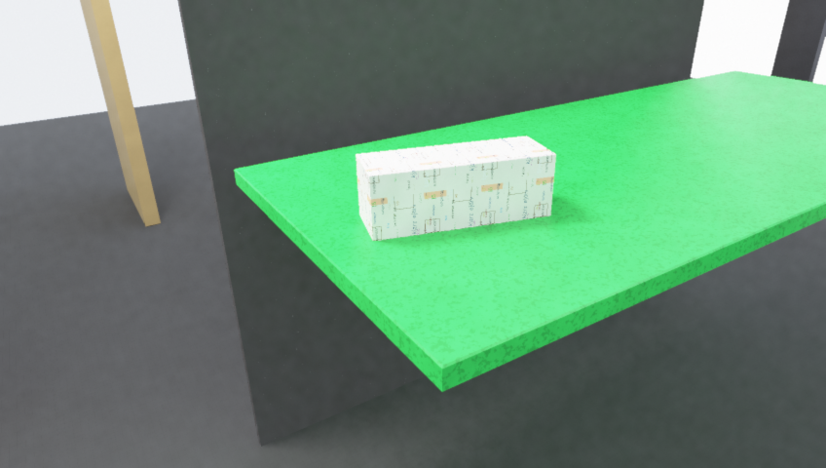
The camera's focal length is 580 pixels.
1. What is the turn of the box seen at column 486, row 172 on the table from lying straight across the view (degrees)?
16 degrees
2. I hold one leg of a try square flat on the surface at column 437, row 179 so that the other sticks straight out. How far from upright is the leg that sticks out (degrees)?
90 degrees
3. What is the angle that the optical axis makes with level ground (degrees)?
26 degrees
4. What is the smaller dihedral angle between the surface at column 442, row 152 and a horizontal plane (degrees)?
0 degrees
